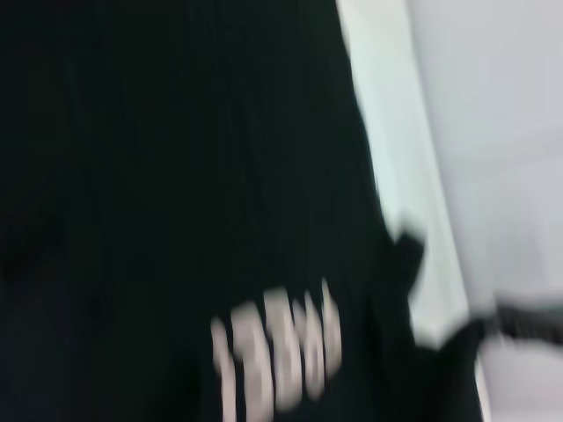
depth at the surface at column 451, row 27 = 36.4 inches.
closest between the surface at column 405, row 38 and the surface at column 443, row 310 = The surface at column 443, row 310.
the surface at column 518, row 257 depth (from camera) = 35.3 inches.
